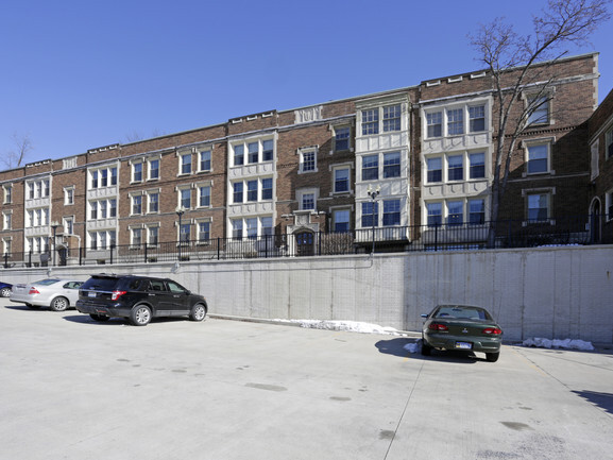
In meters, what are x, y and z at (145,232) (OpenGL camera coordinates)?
(-13.92, -0.18, -35.26)

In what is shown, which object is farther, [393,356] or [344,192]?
[344,192]

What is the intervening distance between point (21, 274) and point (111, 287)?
21543mm

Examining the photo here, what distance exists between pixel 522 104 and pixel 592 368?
18.3 meters

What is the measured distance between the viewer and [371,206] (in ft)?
85.2

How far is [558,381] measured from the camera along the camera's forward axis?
813cm

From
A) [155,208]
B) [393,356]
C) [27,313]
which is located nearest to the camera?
[393,356]

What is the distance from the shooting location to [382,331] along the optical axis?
624 inches

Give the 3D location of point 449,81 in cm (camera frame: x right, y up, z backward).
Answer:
(893, 925, -2521)

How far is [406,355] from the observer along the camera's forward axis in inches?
430

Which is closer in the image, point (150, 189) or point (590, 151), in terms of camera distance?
point (590, 151)

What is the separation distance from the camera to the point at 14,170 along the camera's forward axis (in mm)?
45108

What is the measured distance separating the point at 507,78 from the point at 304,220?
1534cm

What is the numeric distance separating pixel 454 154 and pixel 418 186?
287 centimetres

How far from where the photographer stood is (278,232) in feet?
96.6

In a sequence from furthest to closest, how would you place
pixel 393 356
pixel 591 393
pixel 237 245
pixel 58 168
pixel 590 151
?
pixel 58 168 > pixel 237 245 > pixel 590 151 > pixel 393 356 > pixel 591 393

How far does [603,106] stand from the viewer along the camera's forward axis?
779 inches

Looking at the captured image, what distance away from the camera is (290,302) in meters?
18.8

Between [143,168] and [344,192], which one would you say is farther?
[143,168]

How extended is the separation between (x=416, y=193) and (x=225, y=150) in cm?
1556

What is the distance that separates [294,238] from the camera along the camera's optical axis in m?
27.4

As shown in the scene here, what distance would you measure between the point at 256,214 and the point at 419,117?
13.3 metres

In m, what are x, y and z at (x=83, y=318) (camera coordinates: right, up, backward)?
(-8.48, -3.36, -15.58)
